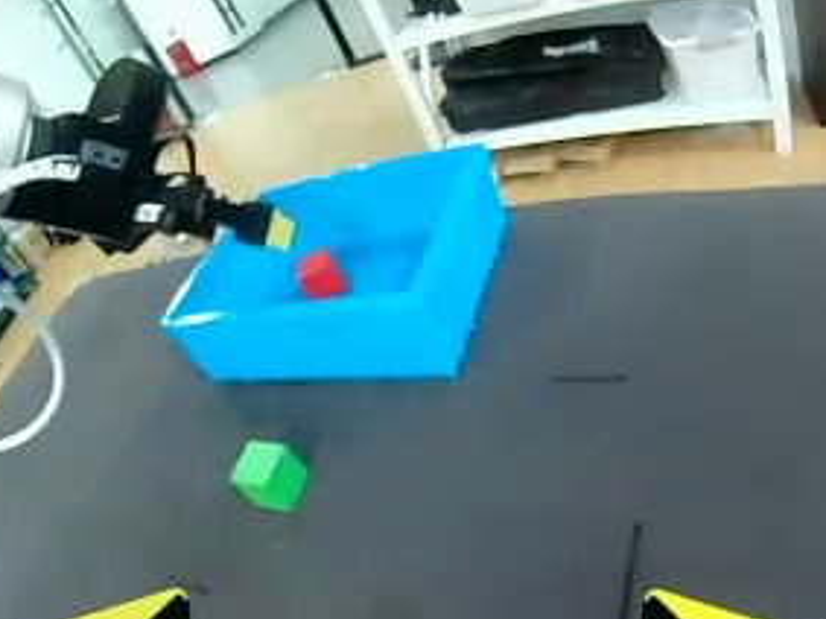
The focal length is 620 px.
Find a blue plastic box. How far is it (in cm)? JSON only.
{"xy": [290, 337], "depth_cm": 39.4}
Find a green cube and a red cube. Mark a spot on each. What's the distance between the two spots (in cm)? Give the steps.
Green cube: pixel (267, 474), depth ≈ 35.3 cm
Red cube: pixel (316, 275), depth ≈ 47.0 cm
Offset across the image ≈ 13.8 cm
Depth offset = 47.0 - 35.3 = 11.7 cm
Distance = sqrt(offset across the image^2 + depth offset^2) = sqrt(13.8^2 + 11.7^2) = 18.1 cm
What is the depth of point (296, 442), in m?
0.405
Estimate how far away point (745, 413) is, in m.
0.290
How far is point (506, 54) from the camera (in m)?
1.792
